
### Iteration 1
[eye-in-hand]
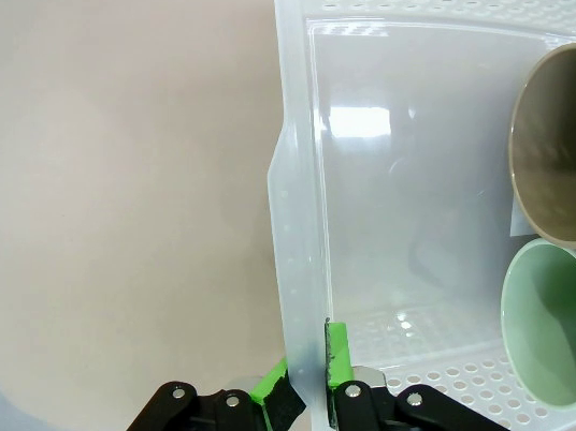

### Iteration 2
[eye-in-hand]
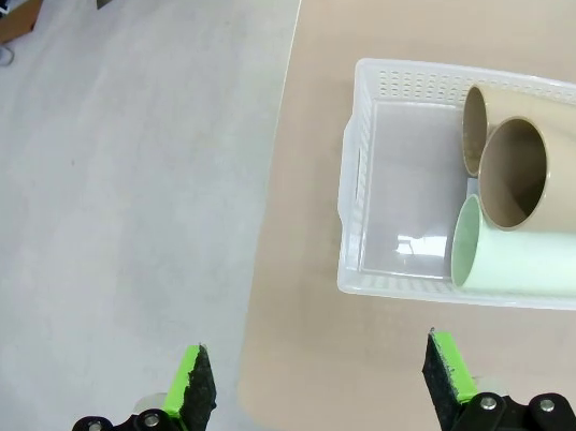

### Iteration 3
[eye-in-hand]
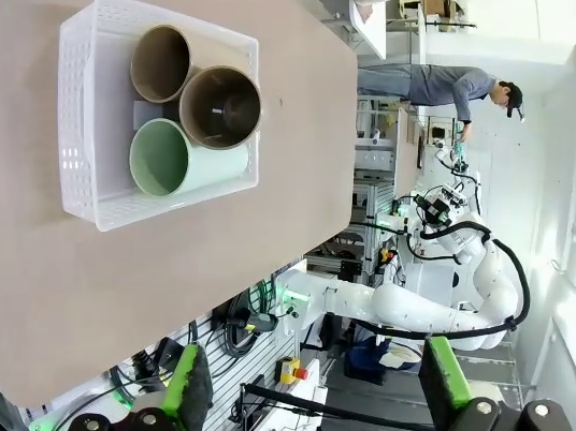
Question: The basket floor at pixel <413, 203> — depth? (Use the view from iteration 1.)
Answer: 223 mm

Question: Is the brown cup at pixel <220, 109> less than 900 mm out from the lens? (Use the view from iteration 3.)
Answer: Yes

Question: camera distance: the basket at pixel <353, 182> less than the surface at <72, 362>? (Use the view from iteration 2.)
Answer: Yes

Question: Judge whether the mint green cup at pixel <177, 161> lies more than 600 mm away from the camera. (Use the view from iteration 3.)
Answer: No

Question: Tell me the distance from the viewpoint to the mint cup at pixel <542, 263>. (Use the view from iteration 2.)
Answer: 282 mm

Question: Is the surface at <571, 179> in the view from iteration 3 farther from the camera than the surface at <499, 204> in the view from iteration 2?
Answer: Yes

